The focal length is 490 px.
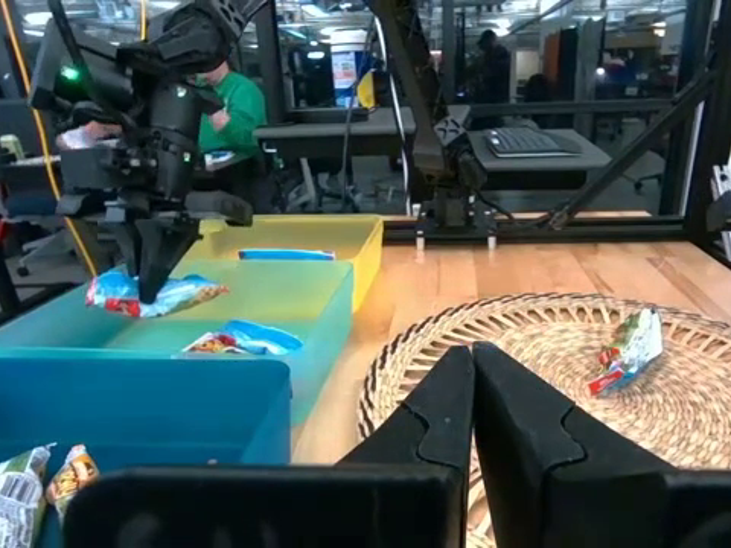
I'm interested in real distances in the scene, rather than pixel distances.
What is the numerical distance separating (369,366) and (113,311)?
0.823ft

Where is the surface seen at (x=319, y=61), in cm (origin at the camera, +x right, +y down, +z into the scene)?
(-12.2, -57.6, 136.0)

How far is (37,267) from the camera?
11.873 feet

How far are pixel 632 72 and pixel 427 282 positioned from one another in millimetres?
3432

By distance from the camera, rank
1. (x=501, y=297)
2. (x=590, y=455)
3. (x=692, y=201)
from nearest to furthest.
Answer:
1. (x=590, y=455)
2. (x=501, y=297)
3. (x=692, y=201)

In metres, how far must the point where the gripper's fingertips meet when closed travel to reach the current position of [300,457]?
0.271

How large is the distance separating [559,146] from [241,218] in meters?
0.929

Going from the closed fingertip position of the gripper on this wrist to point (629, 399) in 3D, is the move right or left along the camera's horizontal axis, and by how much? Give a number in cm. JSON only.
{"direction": "right", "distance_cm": 18.0}

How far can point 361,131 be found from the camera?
106.5 centimetres

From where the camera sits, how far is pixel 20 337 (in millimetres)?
427

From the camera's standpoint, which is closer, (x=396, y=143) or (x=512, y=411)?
(x=512, y=411)

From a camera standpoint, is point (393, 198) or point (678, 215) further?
point (393, 198)

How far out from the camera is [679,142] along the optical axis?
0.699m

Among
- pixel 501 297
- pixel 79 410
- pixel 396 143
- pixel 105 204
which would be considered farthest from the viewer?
pixel 396 143

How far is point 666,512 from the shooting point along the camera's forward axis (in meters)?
0.033

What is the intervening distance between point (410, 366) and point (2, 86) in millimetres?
3078

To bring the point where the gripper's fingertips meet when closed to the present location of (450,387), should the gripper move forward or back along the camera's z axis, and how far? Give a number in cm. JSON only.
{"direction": "back", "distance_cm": 2.8}

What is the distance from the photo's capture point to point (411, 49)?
622 millimetres

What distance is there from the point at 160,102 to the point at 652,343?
1.599 feet

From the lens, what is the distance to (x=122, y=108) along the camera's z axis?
1.526ft

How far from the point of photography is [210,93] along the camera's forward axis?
0.505 metres

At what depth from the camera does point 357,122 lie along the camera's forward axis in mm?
1151

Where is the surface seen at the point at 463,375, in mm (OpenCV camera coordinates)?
(17, 18, 85)

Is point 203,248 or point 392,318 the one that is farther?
point 203,248

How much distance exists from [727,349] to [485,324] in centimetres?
21.6

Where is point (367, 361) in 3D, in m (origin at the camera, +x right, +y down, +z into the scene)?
(0.003, 0.081, 0.459)

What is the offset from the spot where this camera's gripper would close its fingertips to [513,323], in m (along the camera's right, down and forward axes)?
(0.130, 0.030, 0.381)
